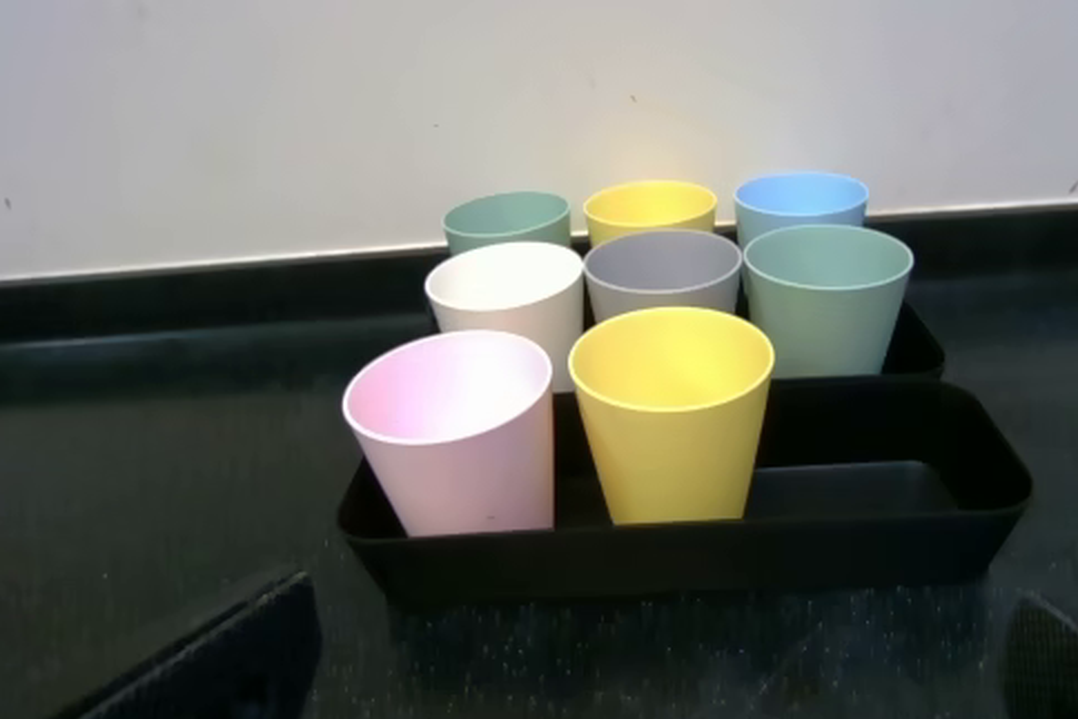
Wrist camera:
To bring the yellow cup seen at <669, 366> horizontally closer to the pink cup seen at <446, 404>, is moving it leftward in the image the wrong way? No.
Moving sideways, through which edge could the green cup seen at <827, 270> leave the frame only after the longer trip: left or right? Left.
